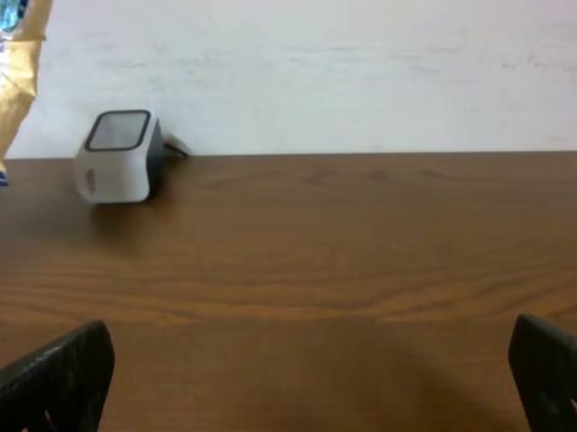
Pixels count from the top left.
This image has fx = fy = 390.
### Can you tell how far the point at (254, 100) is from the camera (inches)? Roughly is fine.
22 inches

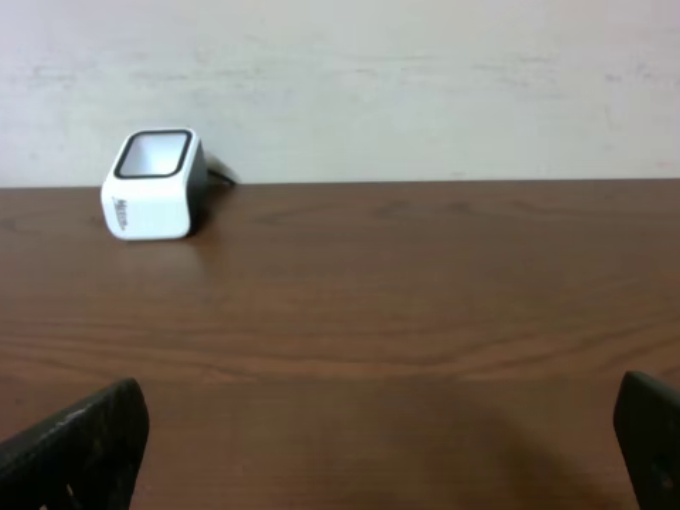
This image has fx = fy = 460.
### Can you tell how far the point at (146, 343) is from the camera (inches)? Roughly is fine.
14 inches

